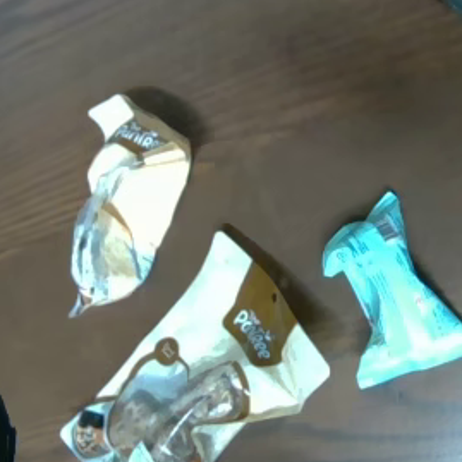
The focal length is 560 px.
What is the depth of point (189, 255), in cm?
48.3
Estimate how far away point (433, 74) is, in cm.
43.5
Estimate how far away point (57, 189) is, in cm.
54.2
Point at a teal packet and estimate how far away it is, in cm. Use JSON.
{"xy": [425, 339], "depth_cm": 37.8}
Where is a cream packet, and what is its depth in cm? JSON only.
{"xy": [225, 368], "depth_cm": 42.3}
